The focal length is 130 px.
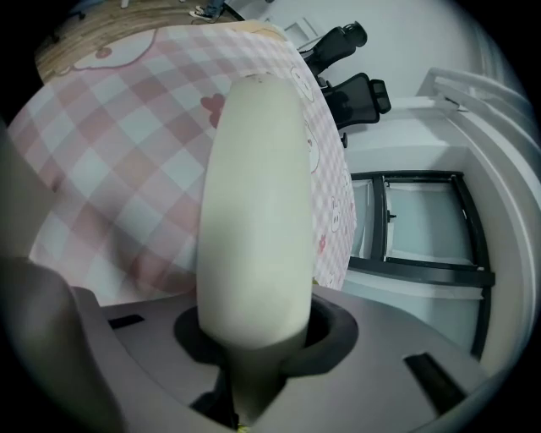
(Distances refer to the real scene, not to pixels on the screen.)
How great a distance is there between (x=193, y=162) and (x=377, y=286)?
3.349ft

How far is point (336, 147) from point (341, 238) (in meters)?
0.245

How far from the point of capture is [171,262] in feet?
0.193

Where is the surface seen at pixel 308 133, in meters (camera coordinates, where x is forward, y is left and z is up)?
(0.181, -0.060, 0.133)

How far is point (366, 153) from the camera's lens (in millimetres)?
921

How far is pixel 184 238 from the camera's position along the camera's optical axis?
65 mm

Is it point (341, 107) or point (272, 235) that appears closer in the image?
point (272, 235)

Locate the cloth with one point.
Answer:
(102, 161)

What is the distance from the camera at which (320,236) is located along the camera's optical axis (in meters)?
0.215

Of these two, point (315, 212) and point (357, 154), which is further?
point (357, 154)

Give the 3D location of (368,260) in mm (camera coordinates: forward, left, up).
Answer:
(671, -616, -282)

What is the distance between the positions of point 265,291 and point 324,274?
0.803 feet

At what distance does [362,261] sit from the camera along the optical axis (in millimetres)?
690

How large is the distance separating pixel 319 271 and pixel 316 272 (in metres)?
0.016

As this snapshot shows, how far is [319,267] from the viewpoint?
0.219m

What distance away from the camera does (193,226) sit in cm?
6.8

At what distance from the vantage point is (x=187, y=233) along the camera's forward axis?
2.58 inches

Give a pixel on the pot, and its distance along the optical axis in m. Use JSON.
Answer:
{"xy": [254, 185], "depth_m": 0.053}

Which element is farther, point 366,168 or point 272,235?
point 366,168
